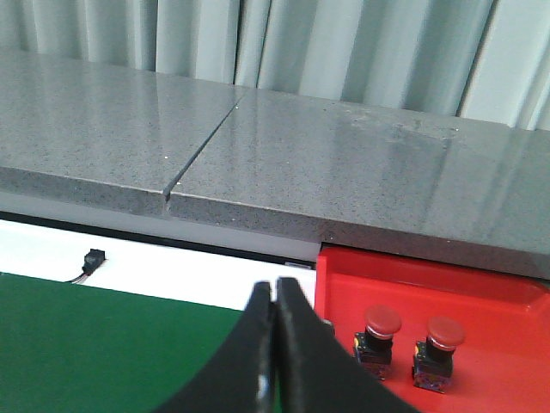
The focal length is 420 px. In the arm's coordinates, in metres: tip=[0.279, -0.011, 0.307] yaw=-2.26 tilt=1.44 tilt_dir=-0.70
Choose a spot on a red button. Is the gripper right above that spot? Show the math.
Red button: at (382, 318)
Where the gripper would land: below the picture
Gap right in the picture ~ 0.121 m
Gap up in the picture ~ 0.235 m
Picture right, in the arm's axes = (cos(yaw), sin(yaw)) = (cos(-2.26), sin(-2.26)) = (-0.636, -0.772)
Picture up, in the arm's axes = (-sin(yaw), cos(yaw)) = (0.772, -0.636)
Move = gap right * picture right + gap up * picture up = 0.121 * (-0.636, -0.772) + 0.235 * (0.772, -0.636) = (0.104, -0.243) m
Target = tip + move = (0.279, -0.011) + (0.104, -0.243) = (0.383, -0.254) m
Length of the move = sqrt(0.104**2 + (-0.243)**2) = 0.264 m
Lined up (within 0.02 m)? 0.264 >= 0.02, so no
